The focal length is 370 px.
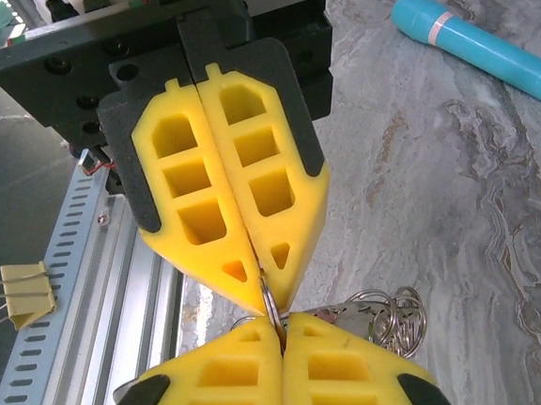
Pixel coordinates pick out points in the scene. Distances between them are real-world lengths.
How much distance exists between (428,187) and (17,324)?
0.368 meters

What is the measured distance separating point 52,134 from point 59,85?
1.317 feet

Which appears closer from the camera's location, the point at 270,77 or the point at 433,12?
the point at 270,77

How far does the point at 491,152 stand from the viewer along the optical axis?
33.5cm

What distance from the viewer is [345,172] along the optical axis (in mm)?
350

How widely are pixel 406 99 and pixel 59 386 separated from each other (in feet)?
1.348

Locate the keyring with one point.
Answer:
(270, 307)

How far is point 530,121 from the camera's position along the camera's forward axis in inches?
13.71

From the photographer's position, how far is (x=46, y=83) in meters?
0.105

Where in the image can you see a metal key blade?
[353, 312]

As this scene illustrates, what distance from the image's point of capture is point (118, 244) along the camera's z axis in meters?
0.345

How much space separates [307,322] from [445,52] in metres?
0.441

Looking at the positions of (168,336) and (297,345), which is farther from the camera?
(168,336)

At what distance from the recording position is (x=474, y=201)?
0.311 metres

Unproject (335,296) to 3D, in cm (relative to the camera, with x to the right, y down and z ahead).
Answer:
(5.1, 7.3, 28.5)

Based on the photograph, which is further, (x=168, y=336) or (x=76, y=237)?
(x=76, y=237)

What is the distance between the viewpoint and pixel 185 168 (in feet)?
0.309

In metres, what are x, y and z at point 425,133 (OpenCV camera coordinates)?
(0.154, -0.069, 0.360)

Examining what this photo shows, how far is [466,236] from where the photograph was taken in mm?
295
